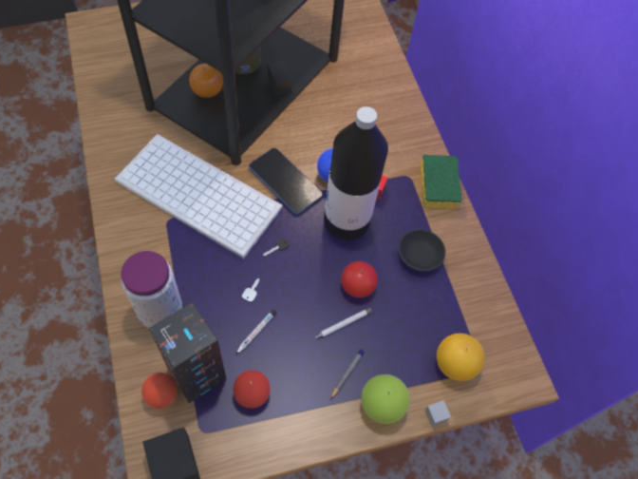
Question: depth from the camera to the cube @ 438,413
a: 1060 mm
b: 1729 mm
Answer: a

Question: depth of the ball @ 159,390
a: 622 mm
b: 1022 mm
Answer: b

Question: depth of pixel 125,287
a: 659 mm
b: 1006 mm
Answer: b

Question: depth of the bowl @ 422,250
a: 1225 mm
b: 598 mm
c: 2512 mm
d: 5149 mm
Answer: a

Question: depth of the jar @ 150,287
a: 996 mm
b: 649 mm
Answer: a

